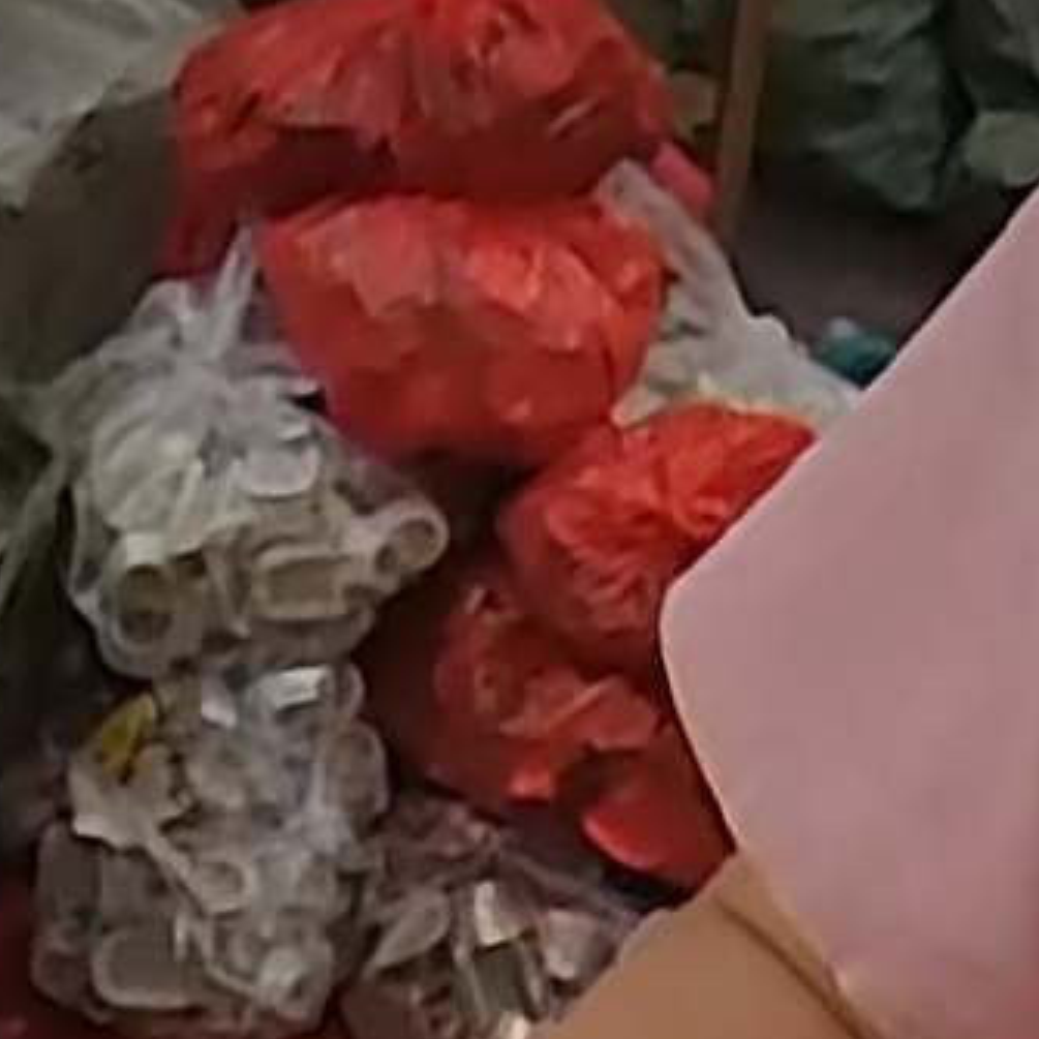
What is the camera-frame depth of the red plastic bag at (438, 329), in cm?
135.2
